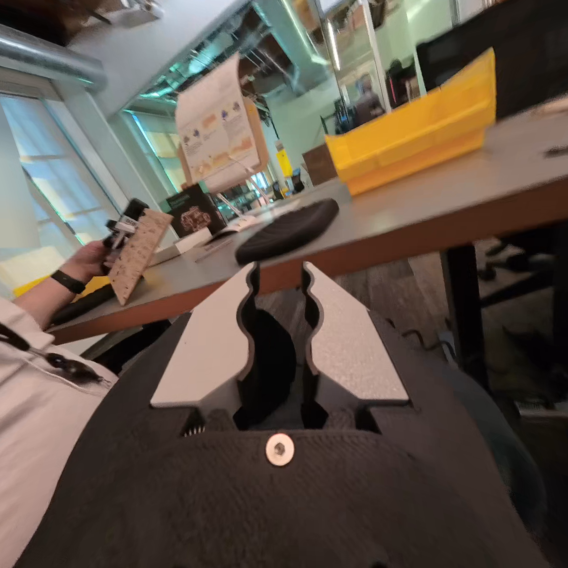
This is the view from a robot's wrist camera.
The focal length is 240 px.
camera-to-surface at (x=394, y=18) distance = 415 centimeters
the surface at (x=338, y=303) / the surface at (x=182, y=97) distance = 113 centimeters
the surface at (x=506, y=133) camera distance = 35 centimeters
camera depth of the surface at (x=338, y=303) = 10 centimeters
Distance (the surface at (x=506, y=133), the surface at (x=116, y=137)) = 418 centimeters
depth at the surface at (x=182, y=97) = 89 centimeters
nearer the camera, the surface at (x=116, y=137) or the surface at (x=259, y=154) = the surface at (x=259, y=154)
